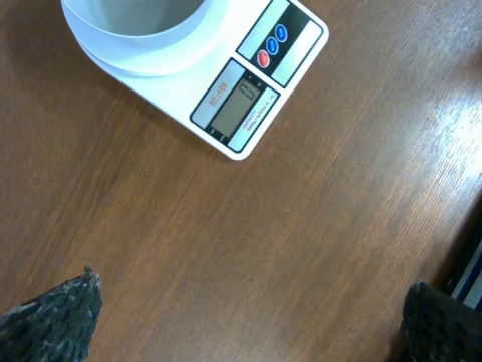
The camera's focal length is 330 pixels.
move to the scale at (218, 68) in tool frame (mm): left 35, up 35 and forward 233
vertical error from the gripper axis to the display at (247, 92), wrist view (mm): up 15
forward reach from fingertips to the display at (247, 92) (mm): 229
the blue TARE button at (280, 29) left-right relation to gripper: right
the blue TARE button at (280, 29) forward distance from tips along the gripper's pointing direction (mm): 255
the display at (247, 92) offset from gripper (L/R) (mm): left 9
